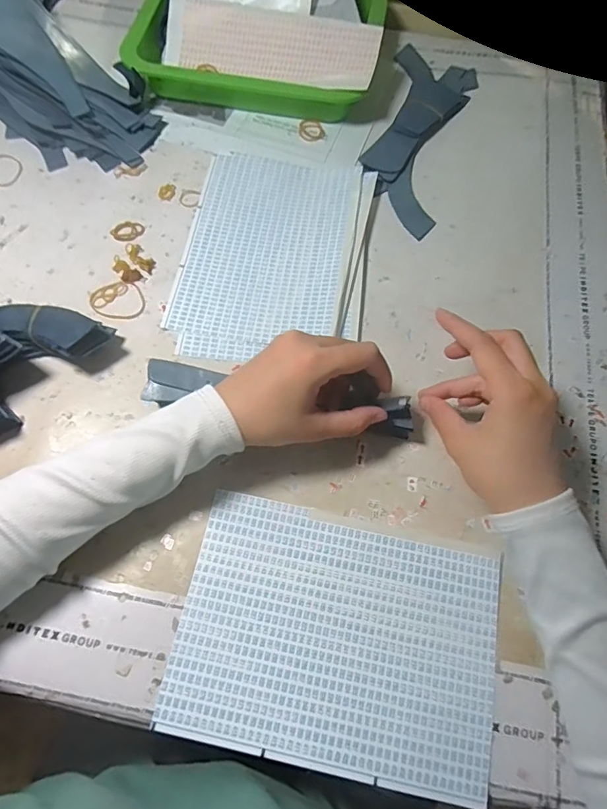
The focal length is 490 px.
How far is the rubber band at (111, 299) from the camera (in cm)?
41.8
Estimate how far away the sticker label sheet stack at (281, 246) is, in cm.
44.3
